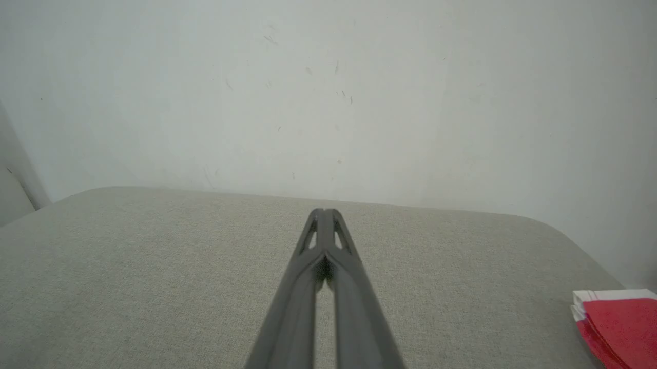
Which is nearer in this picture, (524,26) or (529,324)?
(529,324)

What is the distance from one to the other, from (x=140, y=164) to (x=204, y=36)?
44.4cm

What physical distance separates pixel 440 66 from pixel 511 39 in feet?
0.441

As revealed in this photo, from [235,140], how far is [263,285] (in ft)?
1.543

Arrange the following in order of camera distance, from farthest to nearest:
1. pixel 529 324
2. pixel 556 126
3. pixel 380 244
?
pixel 556 126 > pixel 380 244 > pixel 529 324

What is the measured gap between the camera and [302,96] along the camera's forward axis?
0.591 meters

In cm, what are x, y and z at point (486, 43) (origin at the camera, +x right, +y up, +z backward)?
(31.2, 27.4, -48.2)

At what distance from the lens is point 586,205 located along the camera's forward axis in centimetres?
57.4

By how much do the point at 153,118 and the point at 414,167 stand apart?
70.7 cm

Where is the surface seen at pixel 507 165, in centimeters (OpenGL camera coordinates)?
(41.3, 4.2, -57.1)

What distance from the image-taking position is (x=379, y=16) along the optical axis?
0.497 meters

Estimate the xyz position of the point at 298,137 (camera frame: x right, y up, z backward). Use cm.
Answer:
(-6.9, 11.5, -63.5)

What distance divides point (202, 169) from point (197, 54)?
304 mm

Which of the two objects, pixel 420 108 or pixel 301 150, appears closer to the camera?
pixel 420 108

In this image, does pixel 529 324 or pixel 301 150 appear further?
pixel 301 150

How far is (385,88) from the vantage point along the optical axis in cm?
55.1

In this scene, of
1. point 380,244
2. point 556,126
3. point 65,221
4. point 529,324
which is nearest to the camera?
point 529,324

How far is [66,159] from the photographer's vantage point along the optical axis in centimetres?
81.6

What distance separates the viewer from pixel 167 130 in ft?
2.287

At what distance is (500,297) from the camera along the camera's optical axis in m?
0.291

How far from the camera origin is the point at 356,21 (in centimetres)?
50.7

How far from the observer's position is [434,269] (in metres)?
0.332

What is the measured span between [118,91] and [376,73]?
2.255 ft
